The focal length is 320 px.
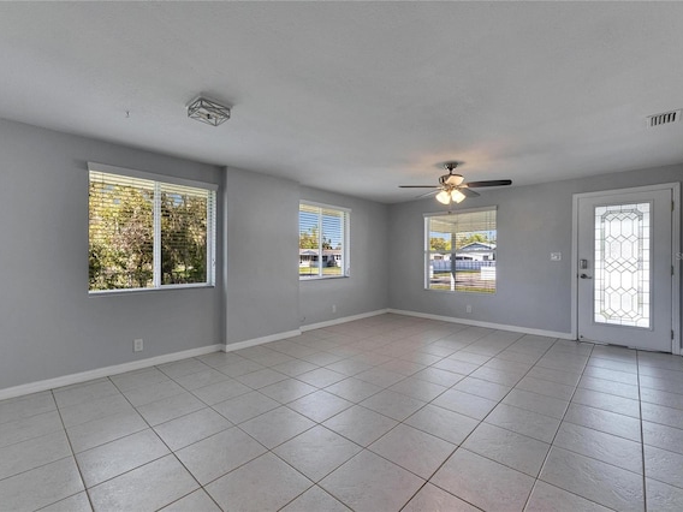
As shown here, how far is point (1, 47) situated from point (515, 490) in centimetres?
386

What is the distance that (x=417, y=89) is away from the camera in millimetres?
2324

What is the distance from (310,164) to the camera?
4.20 meters

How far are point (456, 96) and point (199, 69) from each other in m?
1.82

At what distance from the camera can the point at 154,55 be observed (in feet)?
6.32

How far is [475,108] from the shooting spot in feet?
8.60

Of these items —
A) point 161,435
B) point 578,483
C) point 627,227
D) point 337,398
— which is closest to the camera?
point 578,483

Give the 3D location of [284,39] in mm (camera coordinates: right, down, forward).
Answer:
(-321, -1207, 1788)

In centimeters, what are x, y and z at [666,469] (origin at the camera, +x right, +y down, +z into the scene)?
(194, 128, 198)

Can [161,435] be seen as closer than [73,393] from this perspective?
Yes

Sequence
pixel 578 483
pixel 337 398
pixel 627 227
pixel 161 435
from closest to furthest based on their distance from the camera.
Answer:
pixel 578 483 → pixel 161 435 → pixel 337 398 → pixel 627 227

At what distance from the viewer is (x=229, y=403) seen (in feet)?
9.10

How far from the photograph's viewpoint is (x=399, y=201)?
686 cm

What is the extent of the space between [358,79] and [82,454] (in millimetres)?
3062

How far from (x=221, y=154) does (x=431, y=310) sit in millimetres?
4842

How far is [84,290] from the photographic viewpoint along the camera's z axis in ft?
10.6

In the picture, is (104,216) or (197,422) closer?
(197,422)

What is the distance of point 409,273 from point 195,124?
5107 mm

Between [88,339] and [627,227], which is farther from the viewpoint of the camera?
[627,227]

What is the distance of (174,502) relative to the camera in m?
1.65

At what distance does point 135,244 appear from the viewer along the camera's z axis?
3.61 m

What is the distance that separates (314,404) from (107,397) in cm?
188

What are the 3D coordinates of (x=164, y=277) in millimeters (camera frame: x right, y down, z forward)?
(-2153, 256, 3856)
